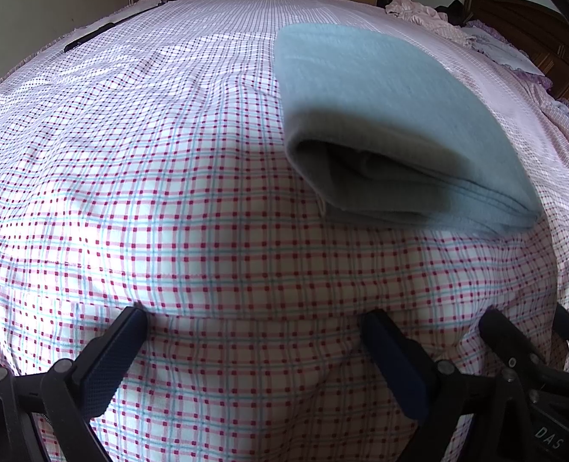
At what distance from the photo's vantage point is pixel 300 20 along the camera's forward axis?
1.160ft

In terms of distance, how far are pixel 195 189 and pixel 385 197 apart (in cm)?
8.3

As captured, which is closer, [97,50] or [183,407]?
[183,407]

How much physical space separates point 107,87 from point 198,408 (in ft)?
0.835

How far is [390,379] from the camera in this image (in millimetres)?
74

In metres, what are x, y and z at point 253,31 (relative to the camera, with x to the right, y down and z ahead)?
(-0.032, -0.269, 0.279)

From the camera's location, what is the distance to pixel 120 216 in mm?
100

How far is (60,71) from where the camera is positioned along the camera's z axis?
0.708 feet

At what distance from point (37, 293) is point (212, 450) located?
10.4 centimetres

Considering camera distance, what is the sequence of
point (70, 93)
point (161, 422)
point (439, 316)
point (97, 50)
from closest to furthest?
point (161, 422), point (439, 316), point (70, 93), point (97, 50)

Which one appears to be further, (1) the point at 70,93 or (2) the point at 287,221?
(1) the point at 70,93

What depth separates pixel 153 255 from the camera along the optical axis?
9.5cm

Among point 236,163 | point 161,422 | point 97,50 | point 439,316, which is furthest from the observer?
point 97,50

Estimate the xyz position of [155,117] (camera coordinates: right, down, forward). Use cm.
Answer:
(-8.2, -7.5, 14.5)

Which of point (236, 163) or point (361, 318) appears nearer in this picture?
point (361, 318)

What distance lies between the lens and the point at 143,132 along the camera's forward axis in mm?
135

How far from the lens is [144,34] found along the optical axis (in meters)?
0.281

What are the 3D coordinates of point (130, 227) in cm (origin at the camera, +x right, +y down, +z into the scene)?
(-6.5, -0.1, 9.8)

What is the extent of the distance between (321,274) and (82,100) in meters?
0.241

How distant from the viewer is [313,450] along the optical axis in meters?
0.073

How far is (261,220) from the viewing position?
0.359 ft

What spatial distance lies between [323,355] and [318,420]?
2.7cm

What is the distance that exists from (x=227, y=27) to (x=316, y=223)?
0.360 metres
